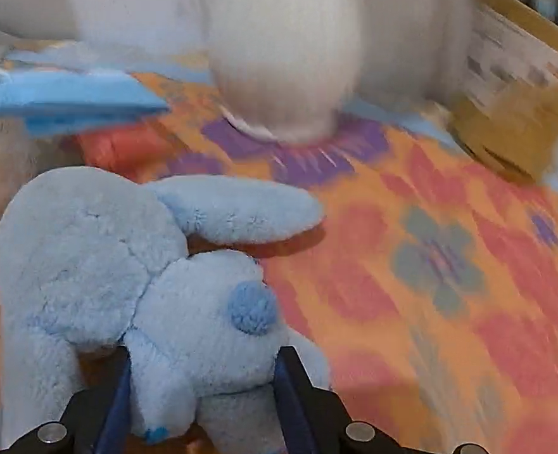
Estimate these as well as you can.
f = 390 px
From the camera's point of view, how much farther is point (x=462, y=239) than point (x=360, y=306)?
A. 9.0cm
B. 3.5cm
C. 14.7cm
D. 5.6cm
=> B
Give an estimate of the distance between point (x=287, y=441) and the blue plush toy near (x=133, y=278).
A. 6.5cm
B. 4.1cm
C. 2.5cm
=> A
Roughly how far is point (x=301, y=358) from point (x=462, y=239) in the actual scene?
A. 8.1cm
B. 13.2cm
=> B
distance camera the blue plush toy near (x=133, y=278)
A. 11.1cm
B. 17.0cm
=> A
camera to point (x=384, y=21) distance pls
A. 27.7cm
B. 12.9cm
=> A
